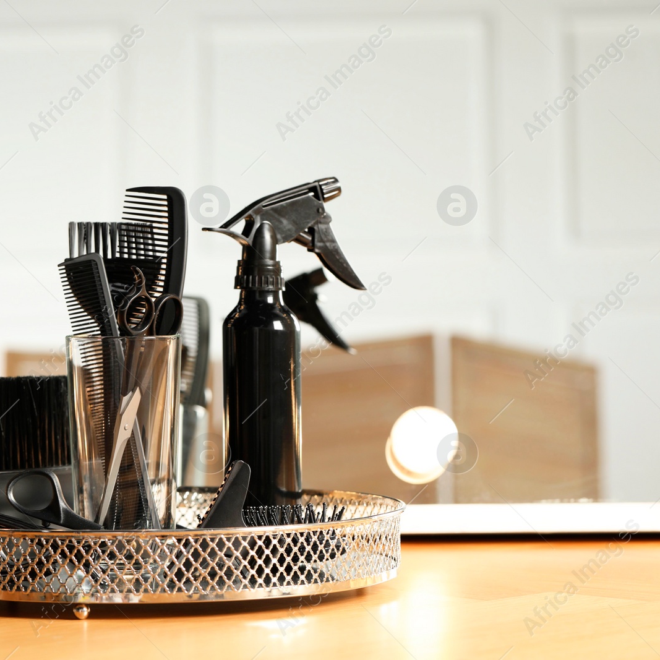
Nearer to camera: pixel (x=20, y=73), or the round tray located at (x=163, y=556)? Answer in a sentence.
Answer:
In the depth comparison of pixel (x=20, y=73) and the round tray located at (x=163, y=556), the closer one is the round tray located at (x=163, y=556).
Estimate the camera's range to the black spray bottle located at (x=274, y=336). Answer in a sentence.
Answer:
The black spray bottle located at (x=274, y=336) is at a depth of 32.0 inches.
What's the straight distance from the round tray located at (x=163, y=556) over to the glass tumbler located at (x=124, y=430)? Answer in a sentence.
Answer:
A straight line from the round tray located at (x=163, y=556) to the glass tumbler located at (x=124, y=430) would be 3.8 inches long.
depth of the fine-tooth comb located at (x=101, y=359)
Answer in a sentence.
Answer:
The fine-tooth comb located at (x=101, y=359) sits 30.0 inches from the camera.
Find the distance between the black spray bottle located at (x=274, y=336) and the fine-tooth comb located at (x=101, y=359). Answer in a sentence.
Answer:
The black spray bottle located at (x=274, y=336) and the fine-tooth comb located at (x=101, y=359) are 4.8 inches apart.
